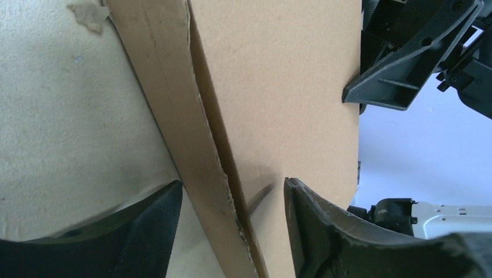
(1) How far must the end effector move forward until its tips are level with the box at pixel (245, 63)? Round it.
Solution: 0.03 m
